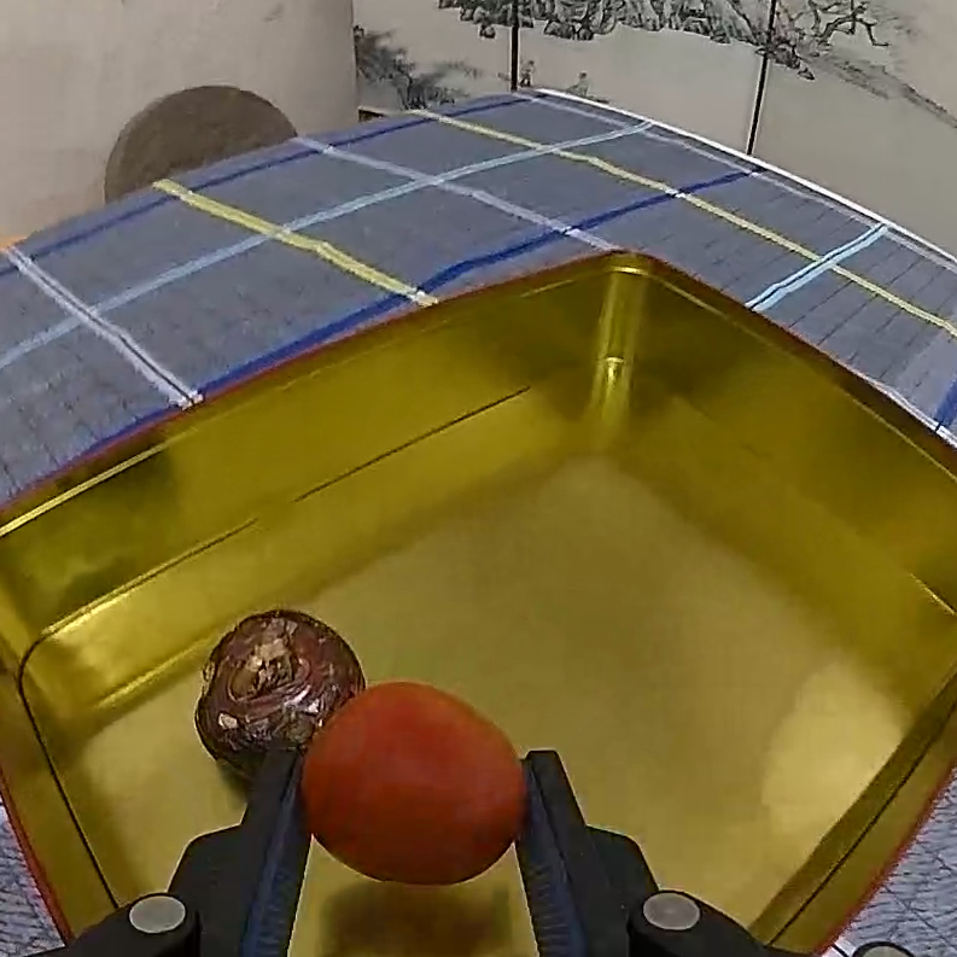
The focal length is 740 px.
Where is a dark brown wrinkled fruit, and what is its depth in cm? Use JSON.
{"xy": [276, 687], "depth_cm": 15.2}
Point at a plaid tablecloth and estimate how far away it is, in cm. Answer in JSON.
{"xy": [174, 319], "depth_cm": 29.9}
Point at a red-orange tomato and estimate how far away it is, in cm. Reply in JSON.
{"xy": [415, 783], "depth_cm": 10.0}
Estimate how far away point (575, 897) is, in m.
0.08
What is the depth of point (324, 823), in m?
0.10
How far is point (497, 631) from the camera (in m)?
0.19
